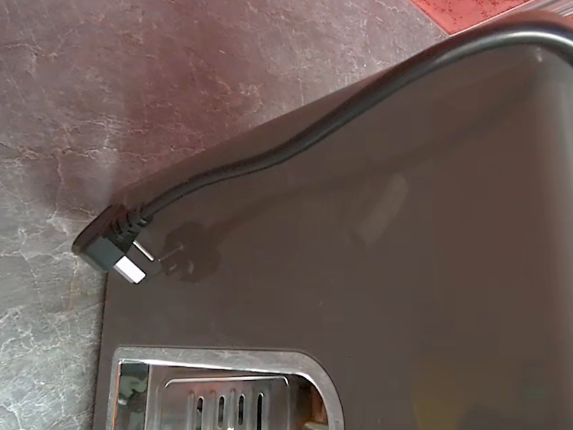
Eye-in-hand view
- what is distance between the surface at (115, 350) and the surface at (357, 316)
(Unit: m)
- roughly 0.171 meters
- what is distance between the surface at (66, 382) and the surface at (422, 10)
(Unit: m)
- roughly 0.758 meters
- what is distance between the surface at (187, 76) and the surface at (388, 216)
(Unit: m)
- roughly 0.273 meters
